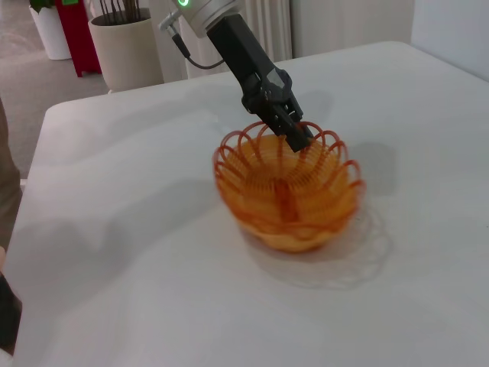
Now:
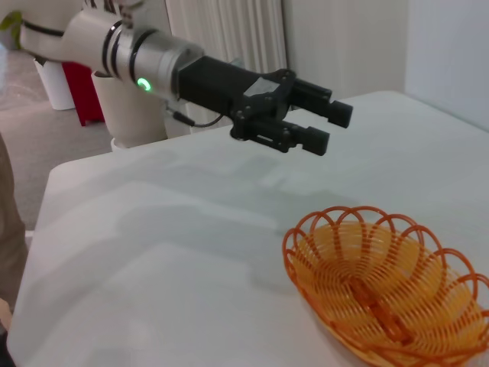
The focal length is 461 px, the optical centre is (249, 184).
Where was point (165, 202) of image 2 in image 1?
[162, 141]
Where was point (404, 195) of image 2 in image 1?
[402, 140]
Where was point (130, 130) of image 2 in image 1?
[127, 82]
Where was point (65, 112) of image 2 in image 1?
[61, 62]
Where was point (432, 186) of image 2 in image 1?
[430, 133]
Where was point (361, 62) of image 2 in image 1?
[365, 15]
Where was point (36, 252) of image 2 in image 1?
[33, 184]
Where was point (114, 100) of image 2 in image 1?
[112, 50]
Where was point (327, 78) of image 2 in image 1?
[330, 32]
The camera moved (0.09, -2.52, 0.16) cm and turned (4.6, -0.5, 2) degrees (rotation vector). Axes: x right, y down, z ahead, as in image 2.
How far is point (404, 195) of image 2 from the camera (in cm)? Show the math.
Same point in image 1: (402, 140)
Lens distortion: small
Corrected for the turn = (402, 140) rotated by (-4.6, 0.5, -2) degrees = (405, 172)
Parallax in y = 172 - 195 = -23 px
Pixels from centre = 172 - 184 = -12 px
Depth = (focal length · move down - pixels from centre · move ahead) / parallax = (461 · (-2.52) - (-12) · 0.16) / (-23) = (-1161.72 - (-1.92)) / (-23) = -1159.8 / (-23) = 50.4 cm
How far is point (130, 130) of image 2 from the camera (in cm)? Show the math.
Same point in image 1: (127, 82)
Lens distortion: small
Corrected for the turn = (127, 82) rotated by (-4.6, 0.5, -2) degrees = (130, 125)
Parallax in y = 125 - 130 = -5 px, too small to triangulate
Depth by eye ≈ 205.2 cm
